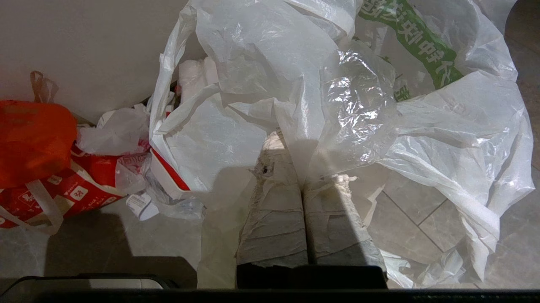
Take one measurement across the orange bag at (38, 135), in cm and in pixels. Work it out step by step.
True span ~ 17.0 cm
Edges: (38, 102), (38, 179)
Span in the image = 179 - 102 = 77 px
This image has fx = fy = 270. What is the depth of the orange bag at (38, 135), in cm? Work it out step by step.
Distance = focal length * true span / span in the image = 270 * 17.0 / 77 = 59.6 cm
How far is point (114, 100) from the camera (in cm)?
80.6
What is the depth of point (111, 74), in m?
0.74
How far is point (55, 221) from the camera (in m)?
0.61
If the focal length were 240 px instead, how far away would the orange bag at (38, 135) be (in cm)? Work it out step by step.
Distance = focal length * true span / span in the image = 240 * 17.0 / 77 = 53.0 cm
